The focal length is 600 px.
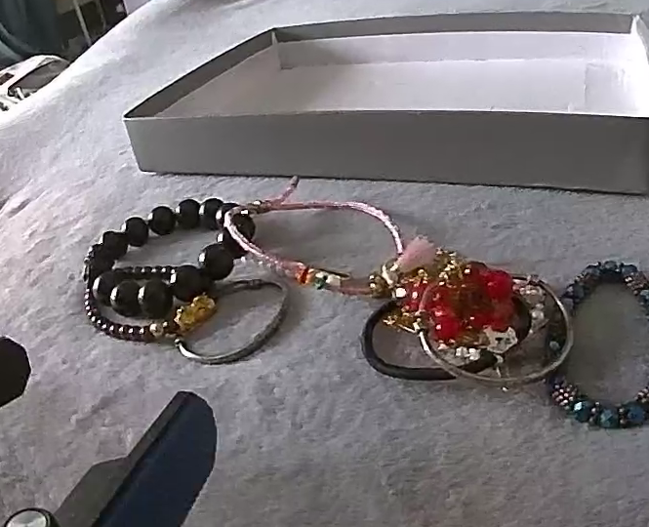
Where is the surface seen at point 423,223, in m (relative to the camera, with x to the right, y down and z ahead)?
(0.041, -0.017, 0.251)

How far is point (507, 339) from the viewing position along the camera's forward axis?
0.171 meters

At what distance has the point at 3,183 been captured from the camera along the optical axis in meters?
0.407

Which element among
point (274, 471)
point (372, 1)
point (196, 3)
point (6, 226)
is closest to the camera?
point (274, 471)

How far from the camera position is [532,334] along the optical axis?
180 millimetres

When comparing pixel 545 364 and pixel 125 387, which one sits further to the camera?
pixel 125 387

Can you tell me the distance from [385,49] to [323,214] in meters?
0.218

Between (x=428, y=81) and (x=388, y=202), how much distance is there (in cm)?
15.7

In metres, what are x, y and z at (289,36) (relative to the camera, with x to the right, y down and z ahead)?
(-0.034, -0.183, 0.466)

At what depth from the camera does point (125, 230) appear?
28.8 centimetres

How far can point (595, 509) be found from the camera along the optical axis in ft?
0.418

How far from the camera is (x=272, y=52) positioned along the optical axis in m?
0.471

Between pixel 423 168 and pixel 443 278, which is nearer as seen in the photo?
pixel 443 278

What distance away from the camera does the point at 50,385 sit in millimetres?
212

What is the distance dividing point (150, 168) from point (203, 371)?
0.609 ft

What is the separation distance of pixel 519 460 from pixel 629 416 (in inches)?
1.29

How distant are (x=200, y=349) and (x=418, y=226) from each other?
103 mm

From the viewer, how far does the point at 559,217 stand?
0.235 meters

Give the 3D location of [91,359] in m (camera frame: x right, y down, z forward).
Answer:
(-0.092, 0.037, 0.221)

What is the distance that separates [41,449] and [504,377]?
15.5 cm

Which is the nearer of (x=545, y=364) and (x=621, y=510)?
(x=621, y=510)

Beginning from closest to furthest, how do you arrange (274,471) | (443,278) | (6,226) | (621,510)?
(621,510)
(274,471)
(443,278)
(6,226)

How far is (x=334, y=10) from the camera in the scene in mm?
643
